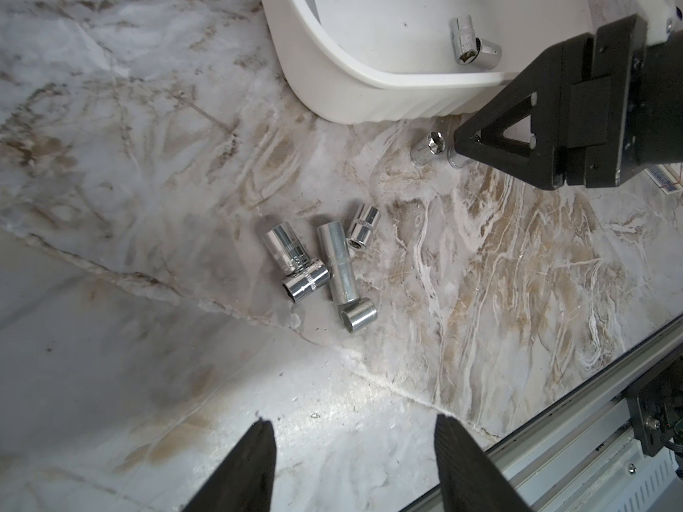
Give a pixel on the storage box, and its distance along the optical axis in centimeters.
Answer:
[332, 78], 15.3 centimeters

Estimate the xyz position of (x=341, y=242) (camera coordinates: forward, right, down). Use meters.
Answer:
(0.183, 0.000, -0.007)

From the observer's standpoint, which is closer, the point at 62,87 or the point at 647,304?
the point at 62,87

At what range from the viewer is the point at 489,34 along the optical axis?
274 millimetres

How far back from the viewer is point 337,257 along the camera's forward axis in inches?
7.16

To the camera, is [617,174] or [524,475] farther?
[524,475]

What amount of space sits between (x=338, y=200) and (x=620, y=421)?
0.36 meters

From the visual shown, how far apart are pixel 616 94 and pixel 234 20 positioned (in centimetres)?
20.6

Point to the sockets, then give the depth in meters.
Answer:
(332, 268), 0.182 meters

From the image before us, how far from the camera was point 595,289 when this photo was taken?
0.971 ft

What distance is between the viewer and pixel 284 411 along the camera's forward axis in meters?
0.17

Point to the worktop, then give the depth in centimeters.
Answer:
(72,171), 15.3 centimeters

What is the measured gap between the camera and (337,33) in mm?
213

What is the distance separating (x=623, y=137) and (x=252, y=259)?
192 millimetres

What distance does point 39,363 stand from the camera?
0.14 metres

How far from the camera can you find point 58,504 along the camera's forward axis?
0.14m

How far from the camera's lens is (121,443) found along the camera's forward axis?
147 millimetres

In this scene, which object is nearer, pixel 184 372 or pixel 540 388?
pixel 184 372

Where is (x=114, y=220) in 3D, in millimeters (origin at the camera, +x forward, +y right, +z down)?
(157, -113, -16)

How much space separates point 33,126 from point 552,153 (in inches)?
9.97
